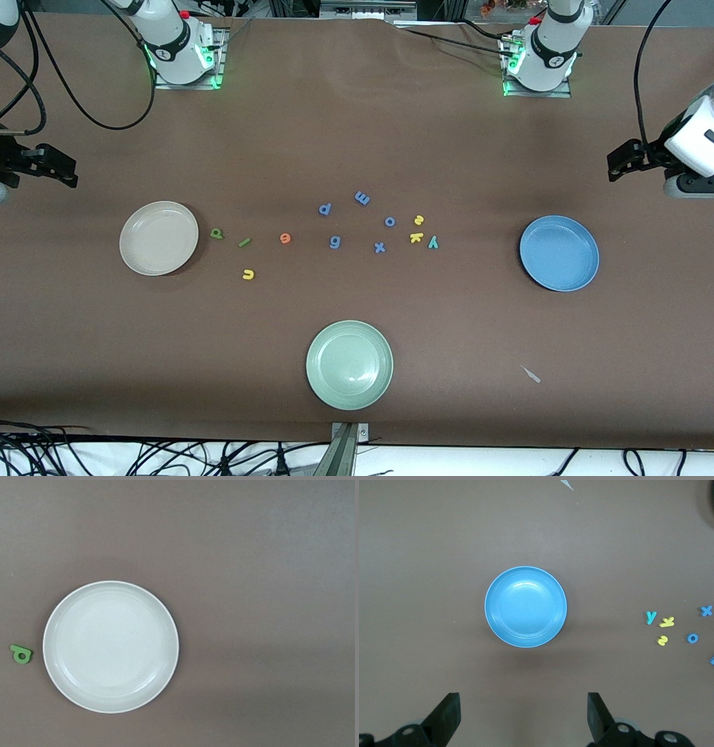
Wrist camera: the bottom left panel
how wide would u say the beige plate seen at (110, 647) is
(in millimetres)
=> About 202 mm.
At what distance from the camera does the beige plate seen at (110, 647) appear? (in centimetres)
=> About 55.8 cm.
